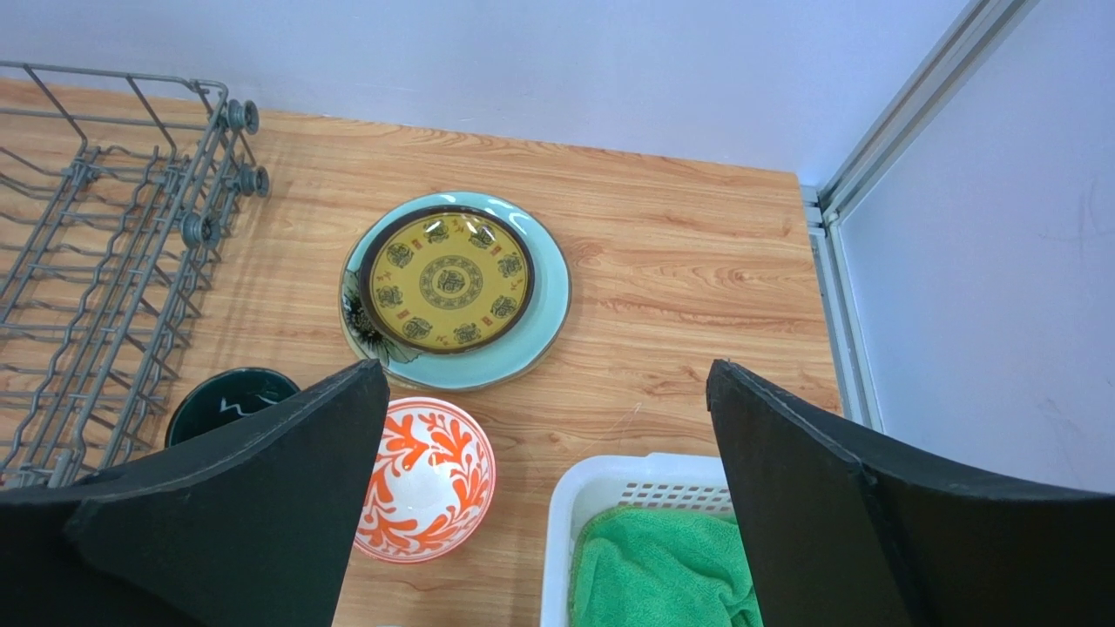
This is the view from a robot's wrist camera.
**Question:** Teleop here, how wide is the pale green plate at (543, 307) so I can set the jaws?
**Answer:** Roughly 198 mm.

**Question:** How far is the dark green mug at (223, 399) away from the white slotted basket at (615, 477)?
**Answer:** approx 274 mm

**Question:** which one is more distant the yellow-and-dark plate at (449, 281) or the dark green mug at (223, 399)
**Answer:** It's the yellow-and-dark plate.

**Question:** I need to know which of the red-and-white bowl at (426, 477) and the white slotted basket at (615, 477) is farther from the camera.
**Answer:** The red-and-white bowl sits farther back.

